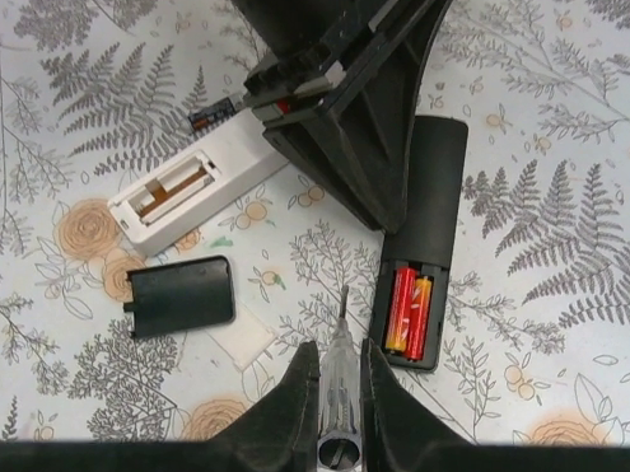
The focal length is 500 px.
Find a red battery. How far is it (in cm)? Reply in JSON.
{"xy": [404, 279], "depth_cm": 26.2}
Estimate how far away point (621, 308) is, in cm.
26.8
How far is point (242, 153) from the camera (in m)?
0.282
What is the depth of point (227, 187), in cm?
28.0
